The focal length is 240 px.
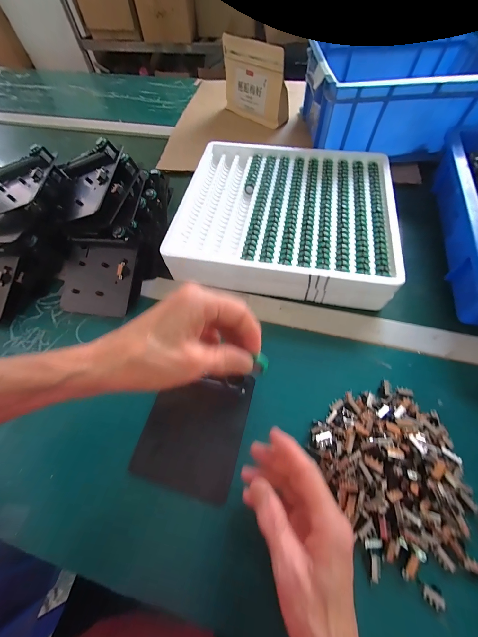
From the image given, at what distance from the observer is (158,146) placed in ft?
1.906

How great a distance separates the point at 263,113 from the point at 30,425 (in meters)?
0.736

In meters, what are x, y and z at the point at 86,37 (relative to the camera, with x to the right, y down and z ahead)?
(-0.920, -1.704, 1.472)

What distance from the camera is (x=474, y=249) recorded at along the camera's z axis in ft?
0.985

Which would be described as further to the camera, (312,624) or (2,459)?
(2,459)

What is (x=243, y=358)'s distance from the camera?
0.192 metres

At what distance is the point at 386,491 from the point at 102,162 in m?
0.526

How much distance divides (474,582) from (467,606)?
0.063 feet

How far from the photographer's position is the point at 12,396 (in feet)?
0.511

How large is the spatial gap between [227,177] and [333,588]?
20.20 inches

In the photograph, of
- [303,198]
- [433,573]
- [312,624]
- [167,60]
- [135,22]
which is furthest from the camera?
[167,60]

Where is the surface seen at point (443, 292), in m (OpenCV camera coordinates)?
(0.307, -0.040, 0.365)

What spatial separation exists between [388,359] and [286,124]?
1.968ft

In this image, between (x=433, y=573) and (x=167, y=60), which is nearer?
(x=433, y=573)

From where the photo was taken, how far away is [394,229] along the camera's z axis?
1.109 feet

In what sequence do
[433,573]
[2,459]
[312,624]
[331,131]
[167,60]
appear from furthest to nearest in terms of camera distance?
[167,60] → [331,131] → [2,459] → [433,573] → [312,624]

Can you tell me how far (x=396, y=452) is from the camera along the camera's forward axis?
0.224 m

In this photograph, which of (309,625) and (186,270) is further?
(186,270)

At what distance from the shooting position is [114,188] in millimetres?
345

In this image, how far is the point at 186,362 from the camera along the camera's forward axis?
157 mm

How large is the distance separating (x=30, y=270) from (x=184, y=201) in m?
0.256

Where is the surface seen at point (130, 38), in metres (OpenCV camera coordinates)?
(-0.689, -1.782, 1.546)

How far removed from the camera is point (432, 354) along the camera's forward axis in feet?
1.010
